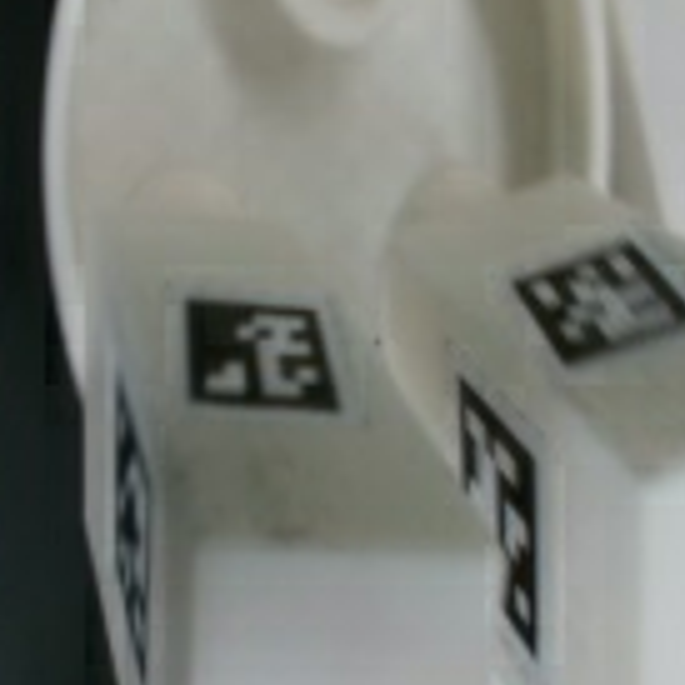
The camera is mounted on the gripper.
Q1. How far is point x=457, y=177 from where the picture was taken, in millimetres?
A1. It's 166 millimetres away.

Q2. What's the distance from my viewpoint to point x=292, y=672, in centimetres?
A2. It's roughly 8.6 centimetres from the lens.

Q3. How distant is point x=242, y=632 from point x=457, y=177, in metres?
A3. Around 0.096 metres.

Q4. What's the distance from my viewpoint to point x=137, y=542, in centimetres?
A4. Close to 10.8 centimetres.

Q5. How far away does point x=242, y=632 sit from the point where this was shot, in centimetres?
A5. Approximately 8.4 centimetres.

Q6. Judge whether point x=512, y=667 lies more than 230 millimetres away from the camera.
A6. no

